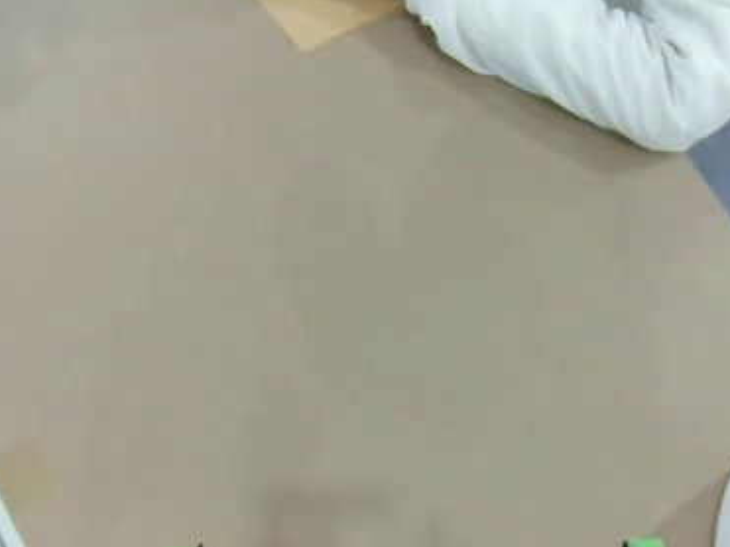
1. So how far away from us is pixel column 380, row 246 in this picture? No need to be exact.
20 inches
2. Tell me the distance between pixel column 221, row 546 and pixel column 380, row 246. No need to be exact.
9 inches
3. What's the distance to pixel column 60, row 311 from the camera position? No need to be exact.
19 inches
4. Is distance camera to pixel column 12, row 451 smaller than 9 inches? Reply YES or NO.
NO
